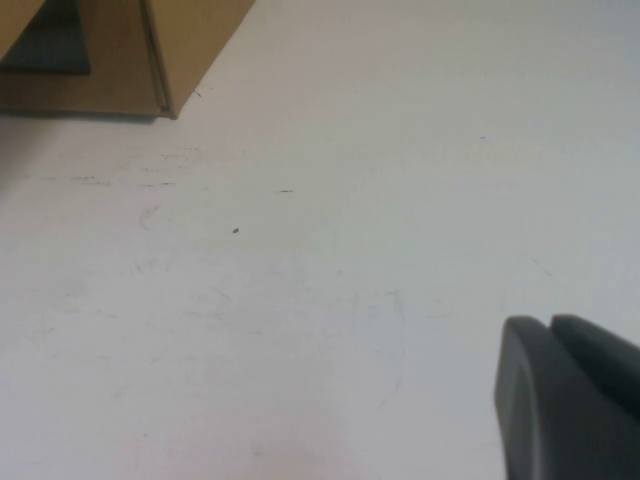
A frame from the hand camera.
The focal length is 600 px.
Of pixel (22, 363) and pixel (553, 238), nearest the camera position is pixel (22, 363).
In the real scene, pixel (37, 109) and pixel (62, 300) are separated by 218 mm, point to point.
From pixel (64, 339) to pixel (553, 238) it is 262 mm.
In this image, the depth of pixel (520, 150) is roughly 404 mm.
